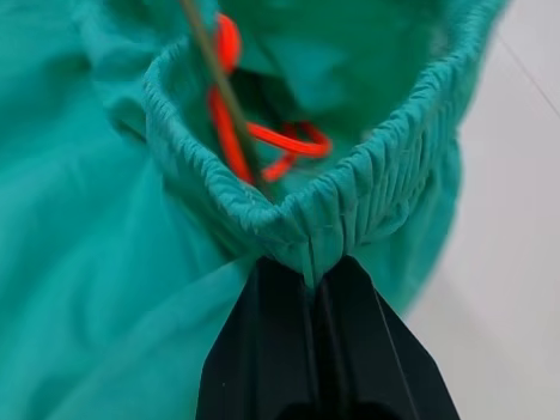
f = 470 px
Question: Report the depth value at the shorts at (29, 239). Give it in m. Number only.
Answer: 0.128

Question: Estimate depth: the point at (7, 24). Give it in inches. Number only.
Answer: 6.5

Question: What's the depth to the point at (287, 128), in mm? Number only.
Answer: 179

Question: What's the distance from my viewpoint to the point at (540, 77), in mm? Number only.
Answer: 315

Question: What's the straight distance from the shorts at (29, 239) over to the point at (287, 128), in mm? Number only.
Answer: 98

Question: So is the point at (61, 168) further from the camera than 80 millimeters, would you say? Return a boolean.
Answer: true

